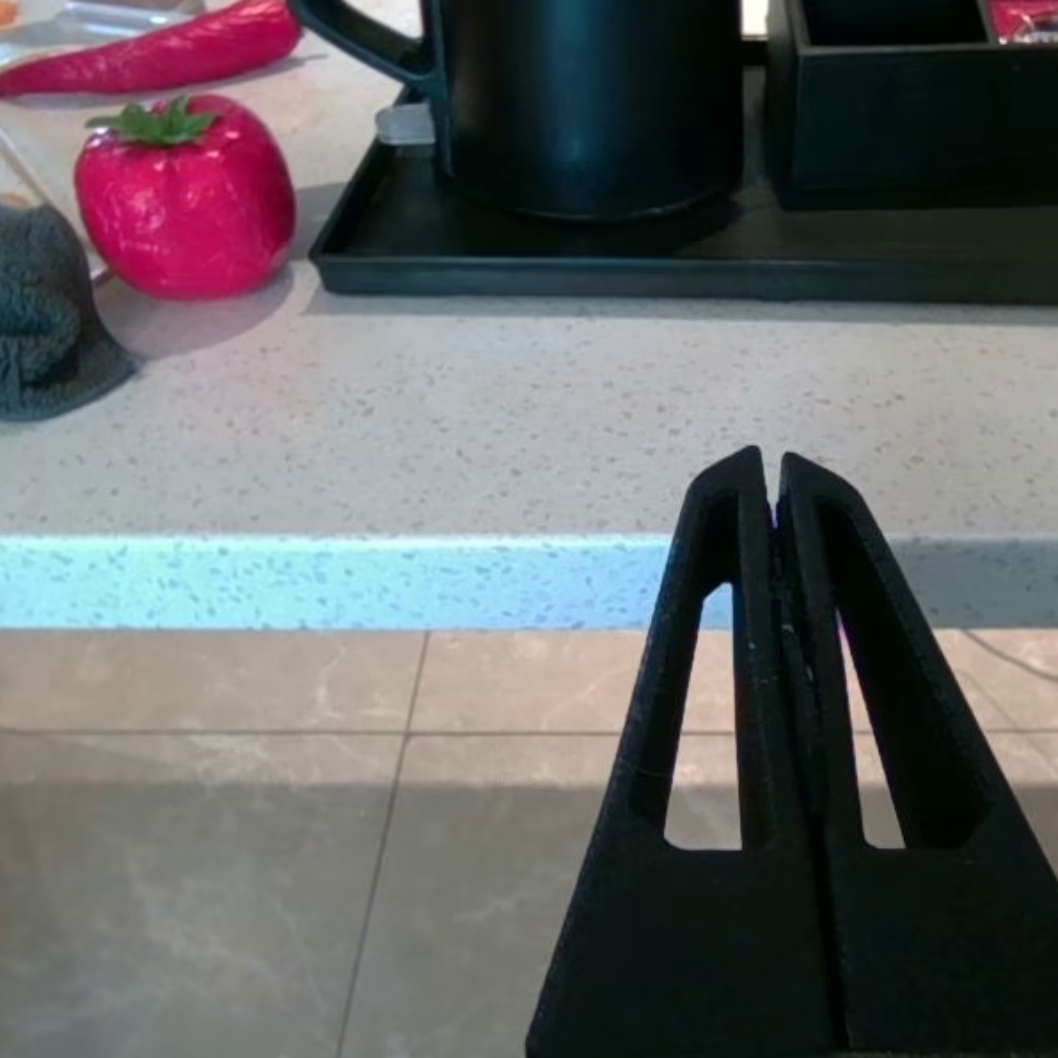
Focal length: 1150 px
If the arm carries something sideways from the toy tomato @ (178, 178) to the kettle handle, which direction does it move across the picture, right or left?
right

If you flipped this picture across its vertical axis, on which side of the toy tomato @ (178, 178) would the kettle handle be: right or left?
left

